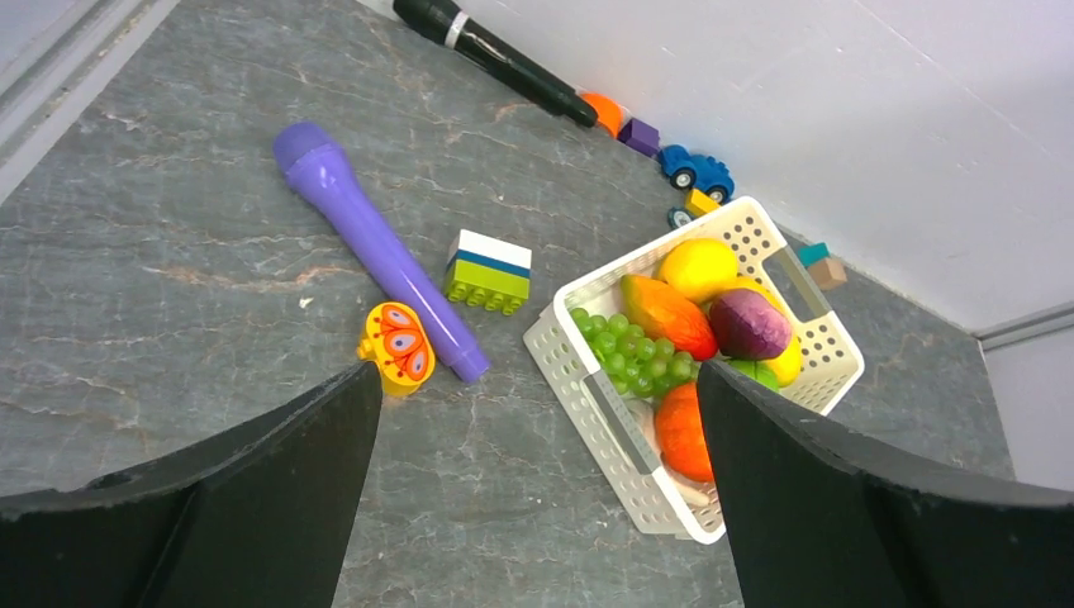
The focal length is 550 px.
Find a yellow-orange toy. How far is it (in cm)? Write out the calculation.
Pixel: (393, 345)
Endpoints: (371, 313), (421, 383)
Size in the image = sqrt((421 - 371)**2 + (383 - 313)**2) = 86 px
Real size ~ 6.1 cm
Distance = focal length * real size / size in the image = 550 * 6.1 / 86 = 39.0 cm
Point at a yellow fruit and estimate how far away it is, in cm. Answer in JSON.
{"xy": [699, 266], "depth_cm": 51.9}
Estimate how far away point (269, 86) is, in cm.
45.2
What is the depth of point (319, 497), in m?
0.11
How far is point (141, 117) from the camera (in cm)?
39.5
